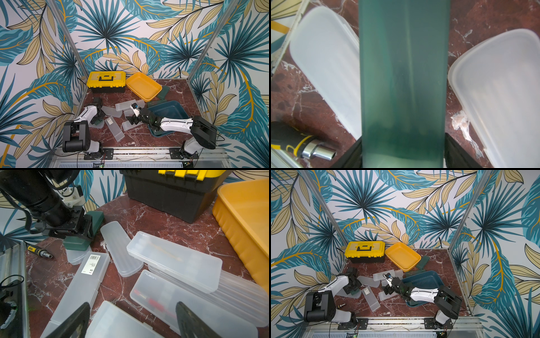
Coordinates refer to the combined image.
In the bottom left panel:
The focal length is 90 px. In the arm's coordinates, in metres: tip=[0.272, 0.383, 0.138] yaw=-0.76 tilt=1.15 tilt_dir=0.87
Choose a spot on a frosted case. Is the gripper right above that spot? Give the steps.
Frosted case: pixel (75, 256)
Where the gripper would land: (140, 320)
Gap right in the image: about -0.194 m
Gap up in the image: about 0.152 m
Image right, in the arm's axes = (cos(yaw), sin(yaw)) = (cos(-0.76), sin(-0.76)) = (0.725, -0.689)
Image up, in the arm's axes = (-sin(yaw), cos(yaw)) = (0.689, 0.725)
Move = gap right * image right + gap up * image up = -0.194 * (0.725, -0.689) + 0.152 * (0.689, 0.725) = (-0.036, 0.244) m
Target = tip + move = (0.272, 0.383) + (-0.036, 0.244) = (0.236, 0.627) m
Distance to move = sqrt((-0.036)^2 + 0.244^2) = 0.247 m
Lined up (within 0.02 m)? 0.247 >= 0.02, so no
